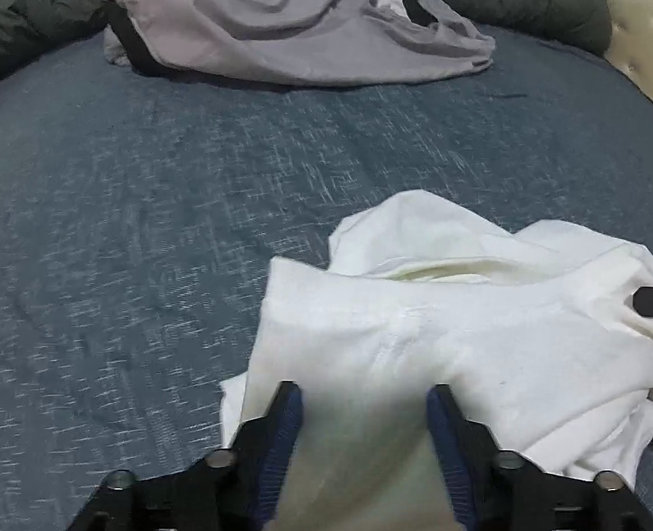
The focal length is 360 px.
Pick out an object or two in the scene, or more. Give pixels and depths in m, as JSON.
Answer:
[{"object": "white garment", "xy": [477, 341], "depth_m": 0.134}, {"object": "grey garment", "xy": [276, 1], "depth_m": 0.313}, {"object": "bed", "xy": [73, 191], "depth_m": 0.213}]

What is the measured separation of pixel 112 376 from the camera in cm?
14.9

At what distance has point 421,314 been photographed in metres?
0.14

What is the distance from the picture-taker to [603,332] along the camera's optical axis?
14.1cm

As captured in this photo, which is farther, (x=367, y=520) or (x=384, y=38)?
(x=384, y=38)

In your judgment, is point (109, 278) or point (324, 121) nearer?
point (109, 278)

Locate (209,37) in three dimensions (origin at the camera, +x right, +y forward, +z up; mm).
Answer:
(-110, 262, 208)

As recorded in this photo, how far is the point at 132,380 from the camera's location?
150 mm

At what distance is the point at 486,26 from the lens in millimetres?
564

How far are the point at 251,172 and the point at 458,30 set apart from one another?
1.387 ft

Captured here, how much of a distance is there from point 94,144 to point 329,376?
0.894 feet

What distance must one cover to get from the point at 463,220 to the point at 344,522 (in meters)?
0.17

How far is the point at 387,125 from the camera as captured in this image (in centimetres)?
28.8

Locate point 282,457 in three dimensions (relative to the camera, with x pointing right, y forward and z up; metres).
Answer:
(-0.013, 0.087, -0.052)

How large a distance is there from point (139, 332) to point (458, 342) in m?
0.15

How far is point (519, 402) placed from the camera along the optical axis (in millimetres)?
118

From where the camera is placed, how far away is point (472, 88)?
367 mm

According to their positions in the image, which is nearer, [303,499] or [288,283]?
[303,499]
